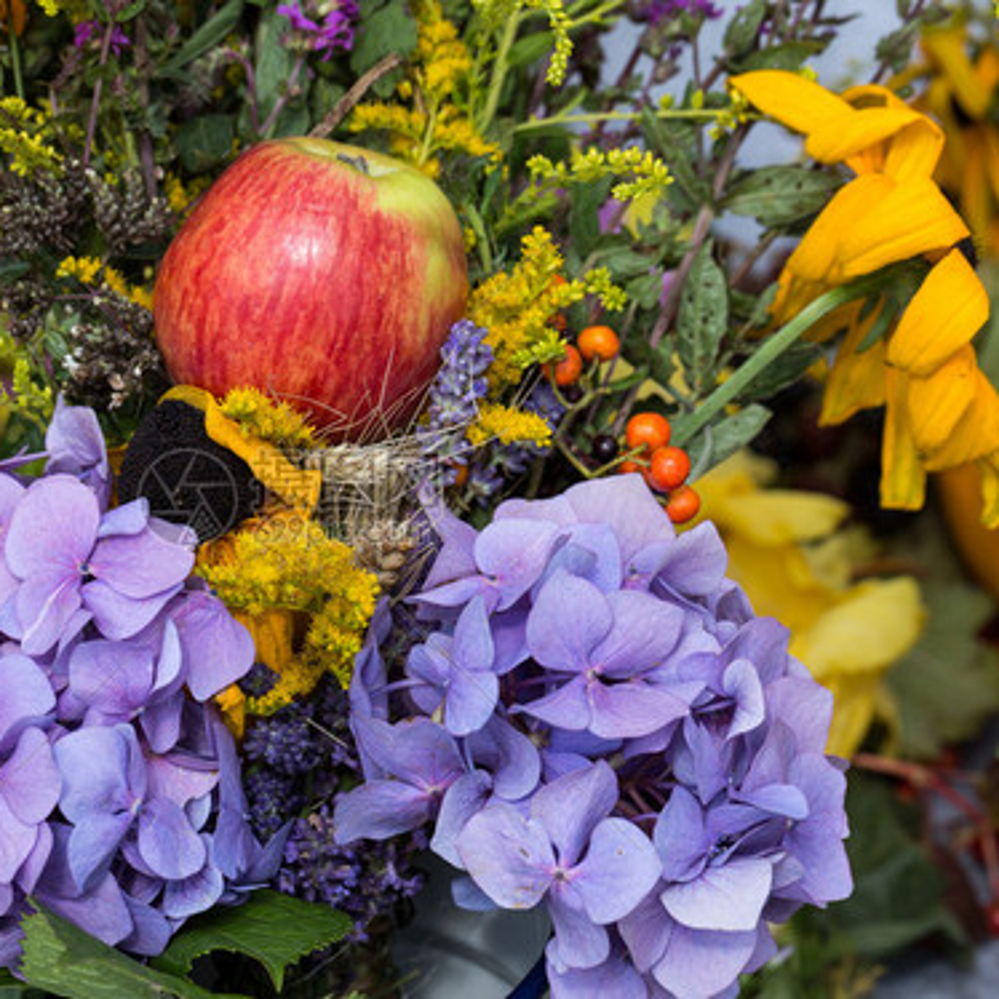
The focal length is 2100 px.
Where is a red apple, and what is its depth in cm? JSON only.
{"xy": [316, 284], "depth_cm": 48.2}
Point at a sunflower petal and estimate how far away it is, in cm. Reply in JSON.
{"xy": [898, 455], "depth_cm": 53.8}
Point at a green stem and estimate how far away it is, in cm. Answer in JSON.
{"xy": [770, 353], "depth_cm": 51.7}
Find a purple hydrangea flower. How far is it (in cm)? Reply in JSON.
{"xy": [44, 711], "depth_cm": 46.0}
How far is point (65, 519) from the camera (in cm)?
46.9
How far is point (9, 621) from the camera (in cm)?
46.7
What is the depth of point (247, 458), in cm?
47.7
